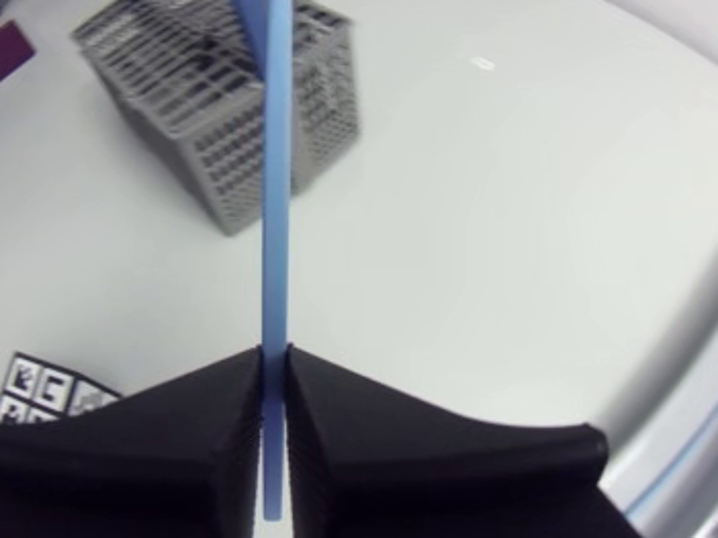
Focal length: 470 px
> between the basket at (228, 86) and the spot at pixel (532, 117) which is further from camera
the spot at pixel (532, 117)
> How far is the spot at pixel (62, 207) from me, looking through this camera? Answer in mm. Roughly is fine.
374 mm
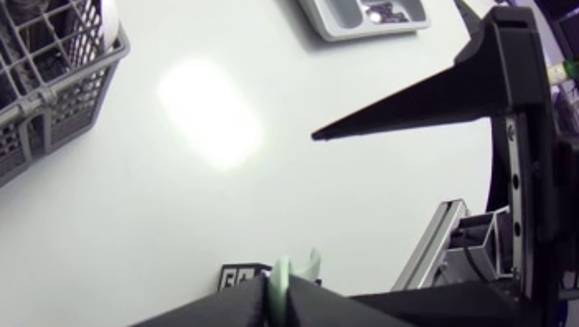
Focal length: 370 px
> between the spot at pixel (515, 223) and the spot at pixel (81, 227) which is further from camera
the spot at pixel (81, 227)
> How far is the spot at pixel (414, 146) from me, looking through this camera? Answer in mm. Roughly is fine.
509 mm
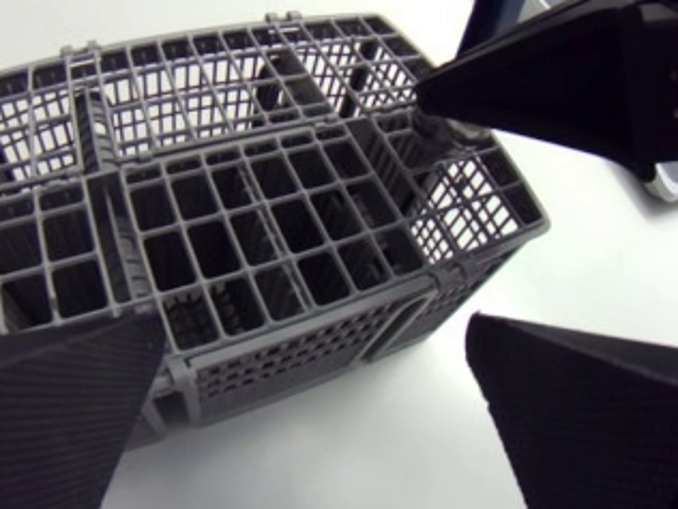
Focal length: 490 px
> between the basket at (249, 222) and the spot at pixel (28, 56) which is further from camera
the spot at pixel (28, 56)
> How far is the spot at pixel (485, 56) from me, looking through this camera? Answer in mm. Roughly is fine.
137 mm
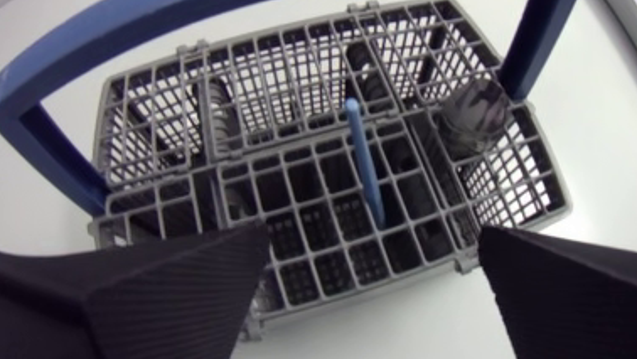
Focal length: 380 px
> between the spot at pixel (310, 0) and the spot at pixel (103, 110) which is further from camera
the spot at pixel (310, 0)
> How far is the spot at pixel (107, 135) from me, looking through this camera? Answer in mm. Roughly is fine.
179 mm
